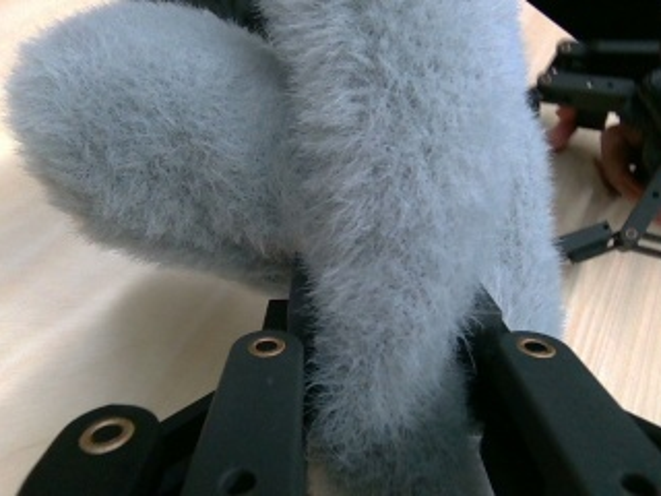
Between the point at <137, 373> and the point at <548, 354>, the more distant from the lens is the point at <137, 373>.
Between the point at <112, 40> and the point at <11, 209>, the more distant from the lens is the point at <11, 209>.
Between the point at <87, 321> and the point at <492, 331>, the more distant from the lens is the point at <87, 321>.
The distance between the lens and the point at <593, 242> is 232 mm.
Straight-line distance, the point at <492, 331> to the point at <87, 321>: 153 mm.
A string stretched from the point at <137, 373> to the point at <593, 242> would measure 225 mm.
